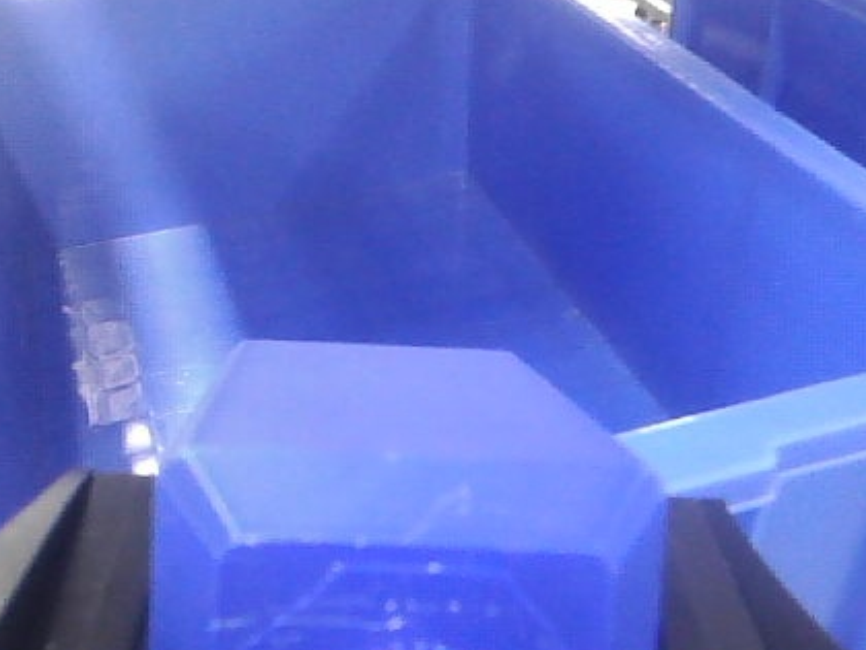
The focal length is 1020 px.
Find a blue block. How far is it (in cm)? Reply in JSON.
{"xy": [407, 564], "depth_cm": 7.5}
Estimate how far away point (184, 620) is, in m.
0.080
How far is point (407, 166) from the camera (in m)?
0.707
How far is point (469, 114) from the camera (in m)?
0.698
